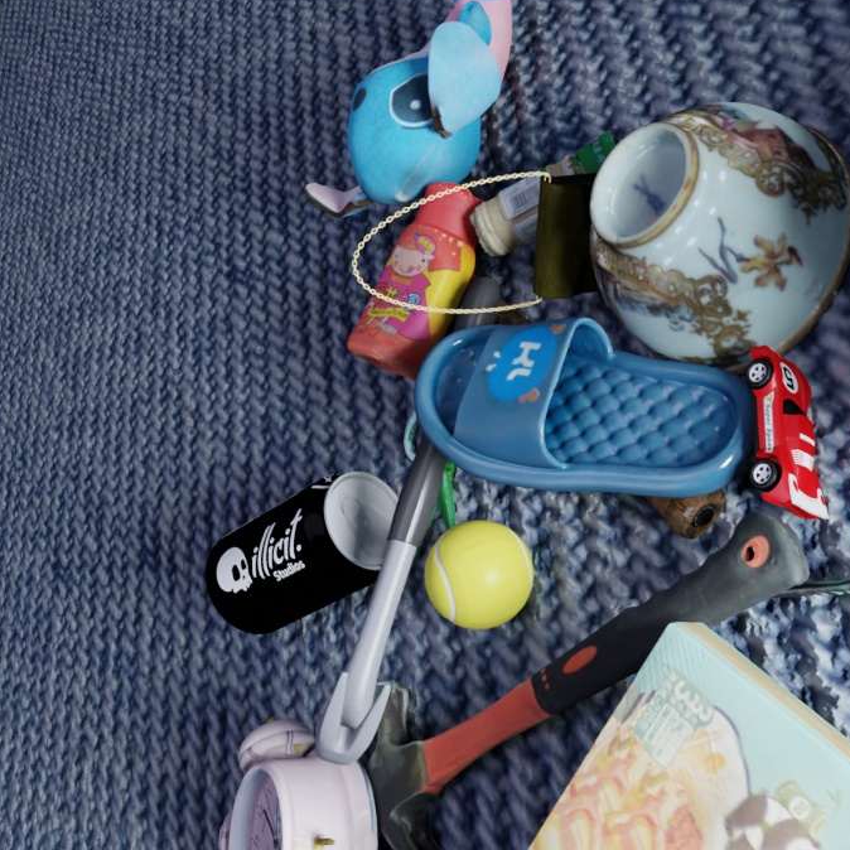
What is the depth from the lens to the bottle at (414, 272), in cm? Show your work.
Edge pixels: (466, 190), (381, 369)
Real span across the line of sight ~ 13.6 cm
Apparent span = sqrt((466 - 381)**2 + (369 - 190)**2) = 198 px
Focal length ~ 1160 px
Depth = focal length * real span / apparent span = 1160 * 13.6 / 198 = 79.7 cm
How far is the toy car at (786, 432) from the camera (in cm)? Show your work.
Edge pixels: (767, 346), (790, 510)
Real span across the line of sight ~ 8.4 cm
Apparent span = sqrt((790 - 767)**2 + (510 - 346)**2) = 166 px
Depth = focal length * real span / apparent span = 1160 * 8.4 / 166 = 58.7 cm
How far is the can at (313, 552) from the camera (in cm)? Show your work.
Edge pixels: (207, 591), (398, 497)
Real span across the line of sight ~ 15.0 cm
Apparent span = sqrt((398 - 207)**2 + (591 - 497)**2) = 213 px
Depth = focal length * real span / apparent span = 1160 * 15.0 / 213 = 81.7 cm
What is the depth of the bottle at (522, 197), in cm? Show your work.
Edge pixels: (470, 220), (616, 142)
Real span across the line of sight ~ 10.8 cm
Apparent span = sqrt((616 - 470)**2 + (220 - 142)**2) = 166 px
Depth = focal length * real span / apparent span = 1160 * 10.8 / 166 = 75.5 cm
